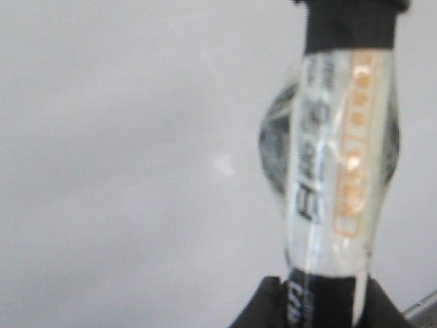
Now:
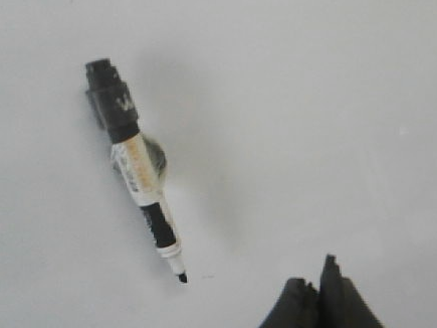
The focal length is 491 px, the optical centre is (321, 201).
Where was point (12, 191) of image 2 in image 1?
out of view
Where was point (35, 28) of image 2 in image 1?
out of view
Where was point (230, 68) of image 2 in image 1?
out of view
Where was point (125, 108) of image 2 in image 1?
out of view
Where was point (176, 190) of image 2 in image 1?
out of view
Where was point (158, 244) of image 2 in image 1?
out of view
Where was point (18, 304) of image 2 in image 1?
out of view
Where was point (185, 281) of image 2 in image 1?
out of view
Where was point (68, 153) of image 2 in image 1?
out of view
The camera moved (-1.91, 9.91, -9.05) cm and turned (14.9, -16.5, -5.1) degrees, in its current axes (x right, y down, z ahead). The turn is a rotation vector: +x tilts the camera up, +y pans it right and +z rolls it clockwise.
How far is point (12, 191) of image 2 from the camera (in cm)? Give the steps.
Same point in image 1: out of view, so can't triangulate
Depth ≈ 29.1 cm
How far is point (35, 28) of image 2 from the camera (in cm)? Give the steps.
Same point in image 1: out of view, so can't triangulate
Depth ≈ 26.6 cm
